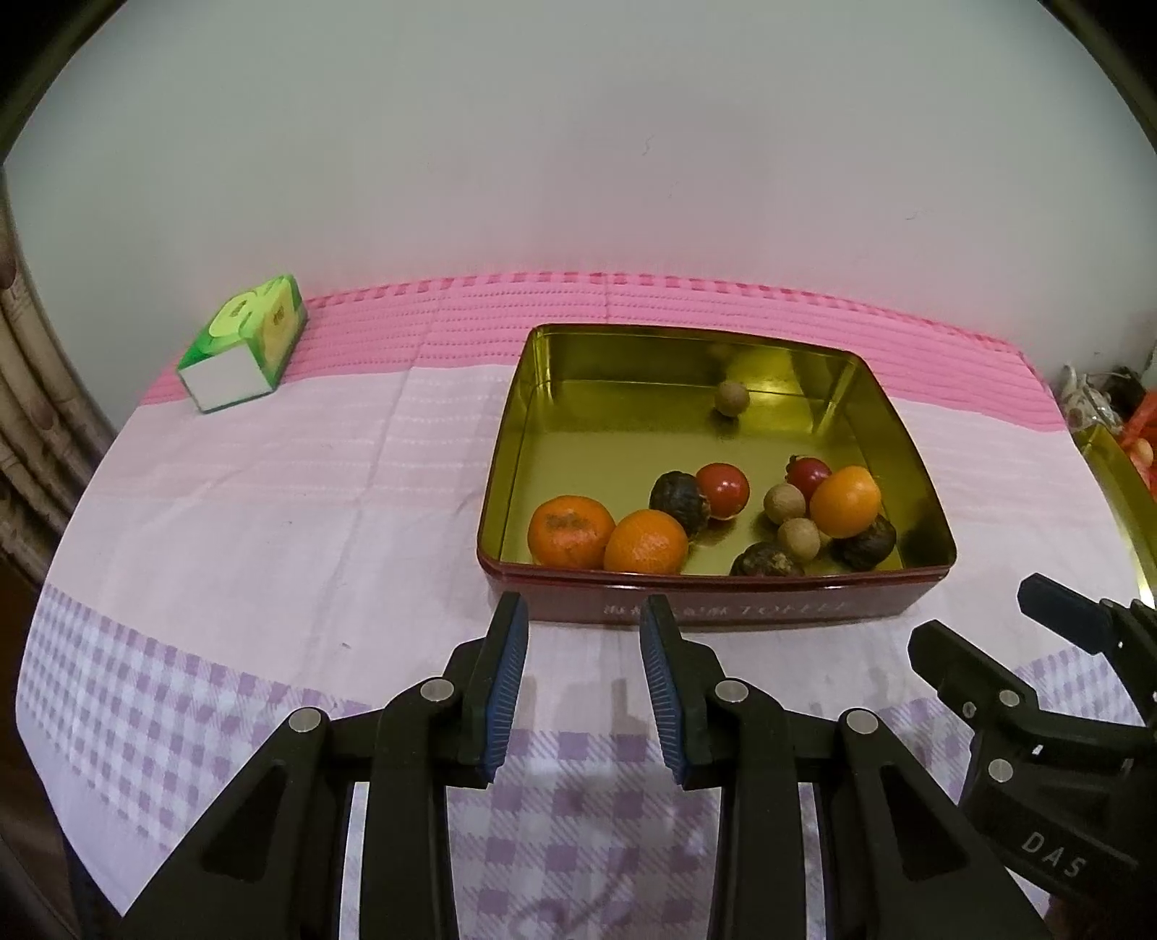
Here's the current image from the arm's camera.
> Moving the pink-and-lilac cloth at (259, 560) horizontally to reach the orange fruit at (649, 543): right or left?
Right
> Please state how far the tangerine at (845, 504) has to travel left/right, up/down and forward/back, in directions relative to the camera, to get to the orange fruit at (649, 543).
Left 10.6cm, then down 1.4cm, then back 1.9cm
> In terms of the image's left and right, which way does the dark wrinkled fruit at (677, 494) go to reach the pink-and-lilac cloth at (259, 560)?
Left
